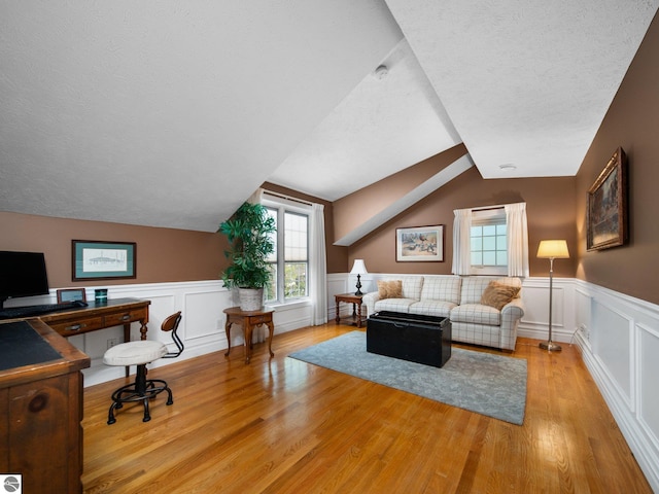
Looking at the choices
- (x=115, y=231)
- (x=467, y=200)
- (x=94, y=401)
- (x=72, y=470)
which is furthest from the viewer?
(x=467, y=200)

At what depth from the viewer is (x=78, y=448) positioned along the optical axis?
3.52 ft

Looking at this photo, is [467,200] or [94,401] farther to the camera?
[467,200]

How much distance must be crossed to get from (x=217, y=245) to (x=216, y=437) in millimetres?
2421

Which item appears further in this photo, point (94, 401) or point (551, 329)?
point (551, 329)

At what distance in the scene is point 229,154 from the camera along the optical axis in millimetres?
2842

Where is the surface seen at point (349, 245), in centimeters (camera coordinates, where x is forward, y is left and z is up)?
(640, -43, 3)

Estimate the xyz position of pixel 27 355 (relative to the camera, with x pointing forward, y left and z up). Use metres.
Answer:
(1.16, 1.17, -0.42)

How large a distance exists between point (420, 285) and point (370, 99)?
10.6ft

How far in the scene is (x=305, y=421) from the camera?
2.20 meters

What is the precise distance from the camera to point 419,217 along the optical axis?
219 inches

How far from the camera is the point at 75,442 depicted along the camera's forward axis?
1.06 metres

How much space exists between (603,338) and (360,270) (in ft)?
10.9

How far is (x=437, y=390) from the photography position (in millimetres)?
2684

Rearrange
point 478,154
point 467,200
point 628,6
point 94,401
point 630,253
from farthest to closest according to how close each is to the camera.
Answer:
point 467,200 > point 478,154 > point 94,401 > point 630,253 > point 628,6

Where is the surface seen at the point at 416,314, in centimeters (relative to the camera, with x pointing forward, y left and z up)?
(412, -120, -93)

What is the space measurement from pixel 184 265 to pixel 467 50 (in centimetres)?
344

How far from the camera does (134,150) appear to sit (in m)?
2.43

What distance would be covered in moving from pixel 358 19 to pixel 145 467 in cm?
314

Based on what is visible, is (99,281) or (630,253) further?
(99,281)

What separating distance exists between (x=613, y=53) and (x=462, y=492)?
2684mm

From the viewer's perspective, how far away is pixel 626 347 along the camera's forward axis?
2.07m

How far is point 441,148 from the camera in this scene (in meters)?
4.49
